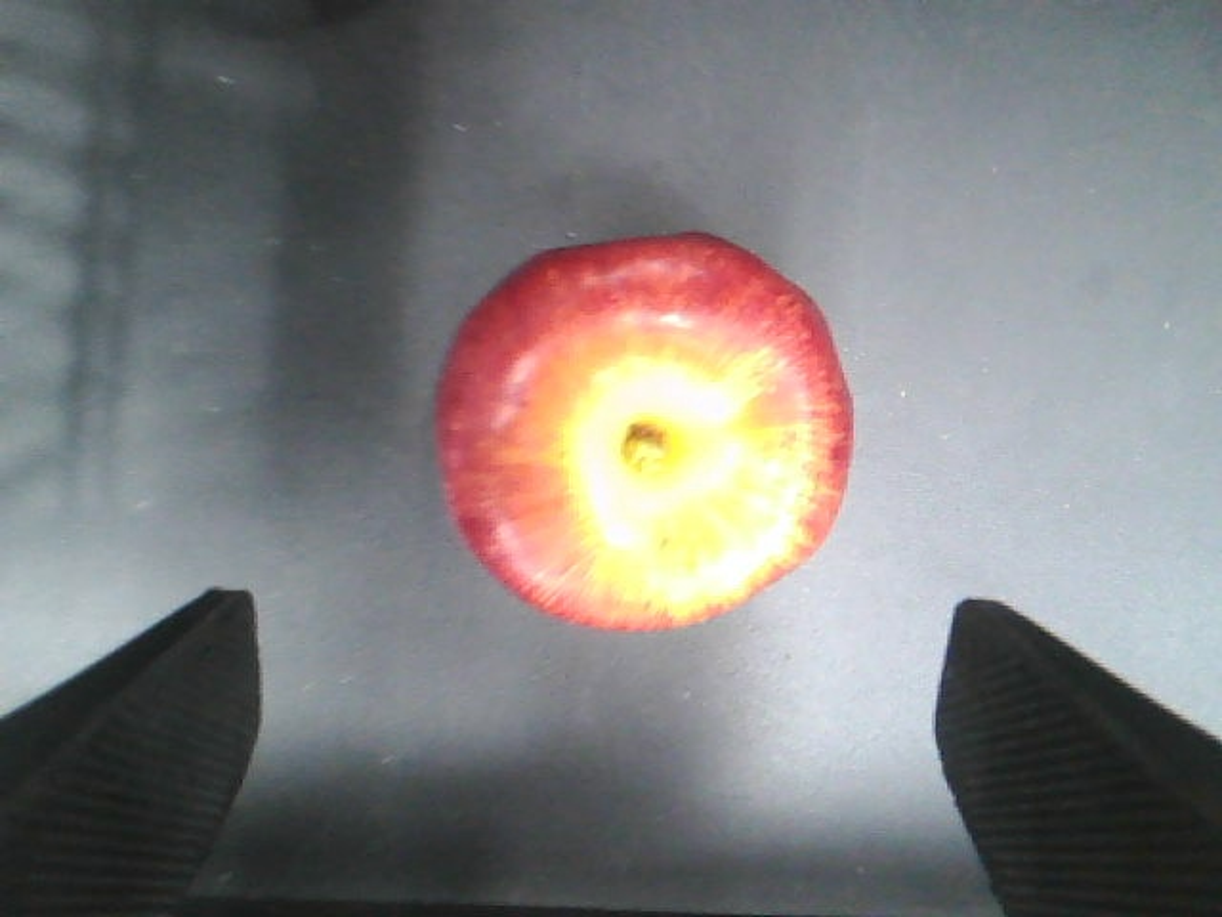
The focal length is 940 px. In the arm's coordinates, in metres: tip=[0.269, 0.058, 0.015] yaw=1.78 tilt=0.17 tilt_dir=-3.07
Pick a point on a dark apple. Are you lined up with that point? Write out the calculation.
Dark apple: at (646, 409)
Going straight down, the gripper lands at: (606, 560)
Gap right in the image ≈ 0.007 m
Gap up in the image ≈ 0.026 m
Image right, in the arm's axes = (cos(yaw), sin(yaw)) = (cos(1.78), sin(1.78)) = (-0.208, 0.978)
Image up, in the arm's axes = (-sin(yaw), cos(yaw)) = (-0.978, -0.208)
Move = gap right × image right + gap up × image up = 0.007 × (-0.208, 0.978) + 0.026 × (-0.978, -0.208) = (-0.027, 0.001) m
Goal = tip + move = (0.269, 0.058) + (-0.027, 0.001) = (0.242, 0.059) m
Distance to move = √((-0.027)² + 0.001²) = 0.027 m
Lined up (within 0.02 m)? 0.027 ≥ 0.02, so no
